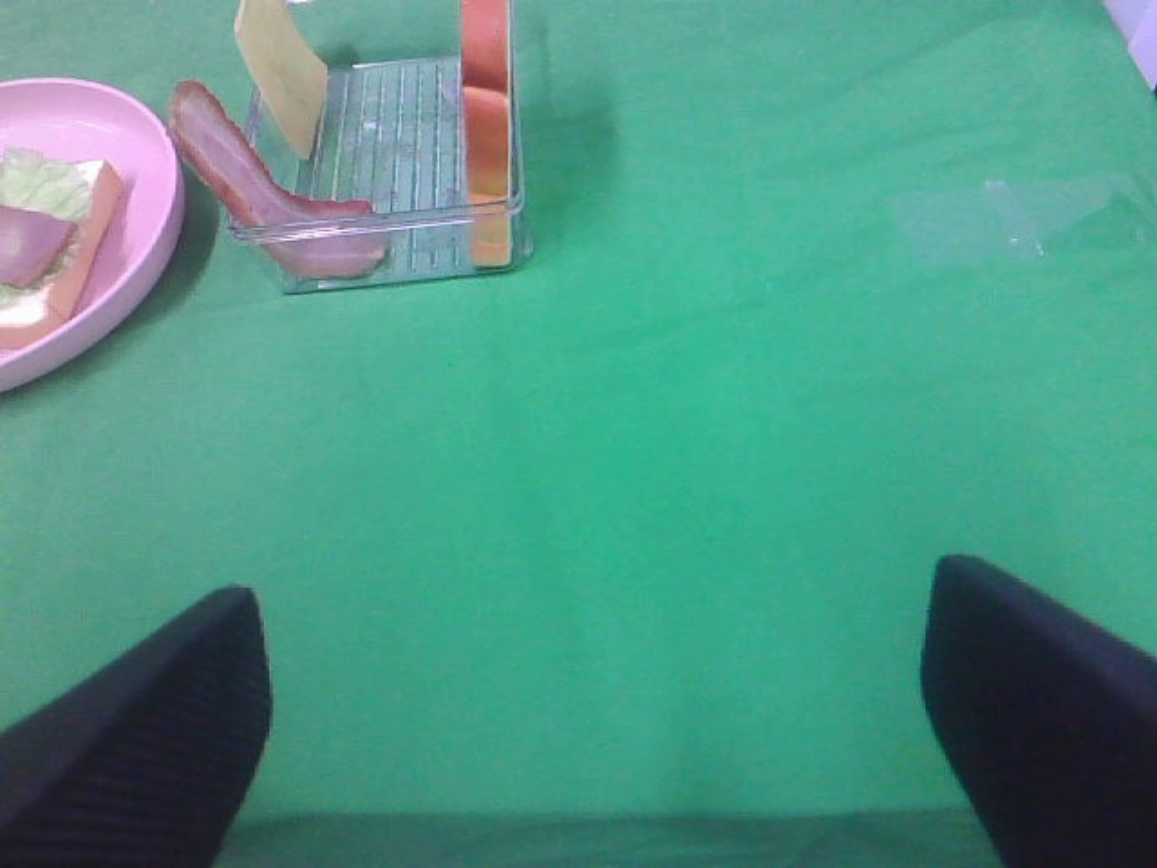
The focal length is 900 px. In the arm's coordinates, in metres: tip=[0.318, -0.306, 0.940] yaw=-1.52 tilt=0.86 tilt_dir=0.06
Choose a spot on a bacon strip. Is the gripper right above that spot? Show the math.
Bacon strip: at (214, 145)
Spot straight below the gripper: (571, 789)
Error right in the picture ≈ -0.151 m
Error up in the picture ≈ 0.253 m
Picture right, in the arm's axes = (cos(yaw), sin(yaw)) = (cos(-1.52), sin(-1.52)) = (0.051, -0.999)
Picture up, in the arm's axes = (-sin(yaw), cos(yaw)) = (0.999, 0.051)
Move = error right · picture right + error up · picture up = -0.151 · (0.051, -0.999) + 0.253 · (0.999, 0.051) = (0.245, 0.164) m
Goal = tip + move = (0.318, -0.306) + (0.245, 0.164) = (0.563, -0.142) m
Length of the move = √(0.245² + 0.164²) = 0.295 m
Lined up (within 0.02 m)? 0.295 ≥ 0.02, so no
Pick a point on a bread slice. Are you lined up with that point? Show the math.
Bread slice: at (42, 308)
Spot straight below the gripper: (571, 789)
Error right in the picture ≈ -0.236 m
Error up in the picture ≈ 0.204 m
Picture right, in the arm's axes = (cos(yaw), sin(yaw)) = (cos(-1.52), sin(-1.52)) = (0.051, -0.999)
Picture up, in the arm's axes = (-sin(yaw), cos(yaw)) = (0.999, 0.051)
Move = error right · picture right + error up · picture up = -0.236 · (0.051, -0.999) + 0.204 · (0.999, 0.051) = (0.192, 0.246) m
Goal = tip + move = (0.318, -0.306) + (0.192, 0.246) = (0.510, -0.060) m
Length of the move = √(0.192² + 0.246²) = 0.312 m
Lined up (within 0.02 m)? 0.312 ≥ 0.02, so no
